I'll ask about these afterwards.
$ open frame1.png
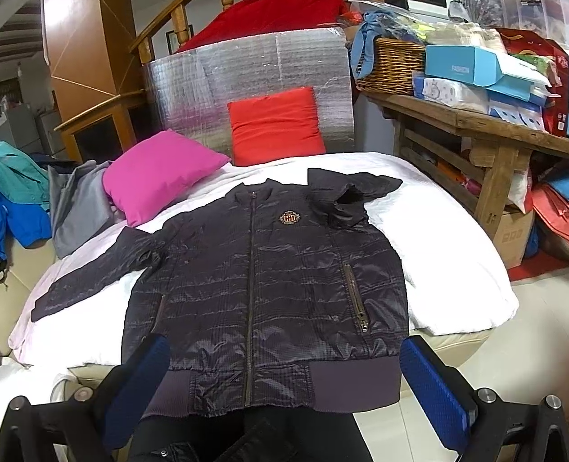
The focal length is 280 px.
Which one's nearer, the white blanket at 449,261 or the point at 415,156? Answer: the white blanket at 449,261
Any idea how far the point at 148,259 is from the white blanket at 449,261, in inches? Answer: 24.8 inches
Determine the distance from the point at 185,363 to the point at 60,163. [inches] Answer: 44.9 inches
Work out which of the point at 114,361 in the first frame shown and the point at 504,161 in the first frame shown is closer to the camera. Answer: the point at 114,361 in the first frame shown
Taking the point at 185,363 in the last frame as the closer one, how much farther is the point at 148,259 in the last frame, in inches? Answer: 7.9 inches
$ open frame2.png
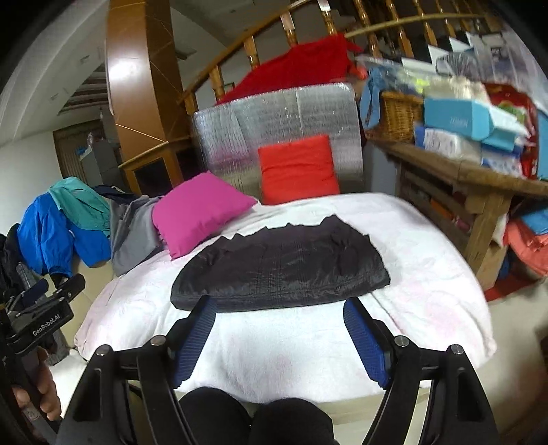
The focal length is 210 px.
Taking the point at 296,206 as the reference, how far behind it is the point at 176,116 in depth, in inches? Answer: 5.4 inches
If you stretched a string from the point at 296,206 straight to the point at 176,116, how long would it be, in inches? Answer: 38.0 inches
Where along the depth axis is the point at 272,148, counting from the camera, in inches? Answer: 44.5 inches
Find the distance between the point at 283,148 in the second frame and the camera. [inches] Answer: 43.7 inches
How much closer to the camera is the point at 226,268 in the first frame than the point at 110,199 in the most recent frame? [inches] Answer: 11.1 inches
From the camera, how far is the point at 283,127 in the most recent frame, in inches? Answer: 42.8 inches
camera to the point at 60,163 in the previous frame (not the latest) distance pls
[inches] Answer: 35.8 inches
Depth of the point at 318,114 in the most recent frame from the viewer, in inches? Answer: 39.8 inches
